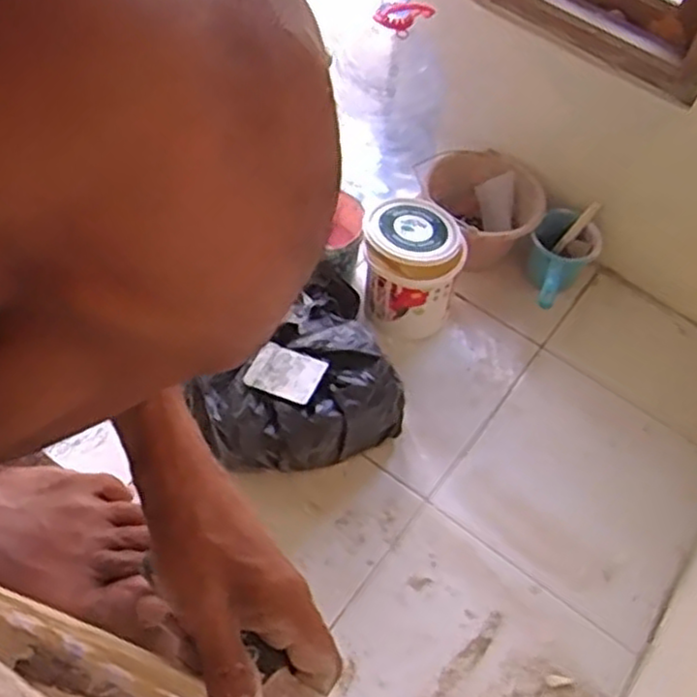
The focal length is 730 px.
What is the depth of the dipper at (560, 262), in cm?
148.0
